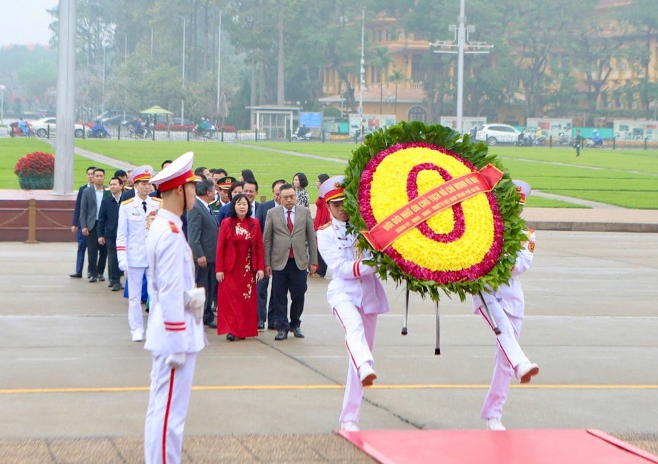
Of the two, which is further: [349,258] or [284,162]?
[284,162]

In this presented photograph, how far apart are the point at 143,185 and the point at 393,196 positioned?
532 cm

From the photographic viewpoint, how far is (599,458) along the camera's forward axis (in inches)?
242

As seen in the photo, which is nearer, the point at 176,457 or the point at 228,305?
the point at 176,457

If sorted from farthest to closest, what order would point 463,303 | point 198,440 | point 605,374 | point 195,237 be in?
point 463,303, point 195,237, point 605,374, point 198,440

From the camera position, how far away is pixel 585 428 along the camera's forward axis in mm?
7070

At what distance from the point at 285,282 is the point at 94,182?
16.1 ft

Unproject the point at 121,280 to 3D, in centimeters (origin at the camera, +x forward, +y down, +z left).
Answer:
(1443, 66, 285)

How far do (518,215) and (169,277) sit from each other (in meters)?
2.49

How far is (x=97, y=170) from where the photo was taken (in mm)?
14352

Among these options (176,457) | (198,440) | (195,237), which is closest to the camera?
(176,457)

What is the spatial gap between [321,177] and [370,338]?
7.75 meters

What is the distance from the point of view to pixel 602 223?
24.9 m

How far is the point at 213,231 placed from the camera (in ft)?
35.6

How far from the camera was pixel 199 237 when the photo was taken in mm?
10703

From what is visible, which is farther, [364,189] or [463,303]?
[463,303]

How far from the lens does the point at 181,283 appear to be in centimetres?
528

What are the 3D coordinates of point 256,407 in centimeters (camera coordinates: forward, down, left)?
(741, 124, 52)

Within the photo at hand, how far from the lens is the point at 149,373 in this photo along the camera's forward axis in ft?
28.1

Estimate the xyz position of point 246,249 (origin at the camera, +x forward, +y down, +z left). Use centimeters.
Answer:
(1029, 17, 81)

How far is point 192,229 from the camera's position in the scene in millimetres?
10672

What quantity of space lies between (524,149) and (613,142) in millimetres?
9804

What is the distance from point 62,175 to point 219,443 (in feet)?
51.5
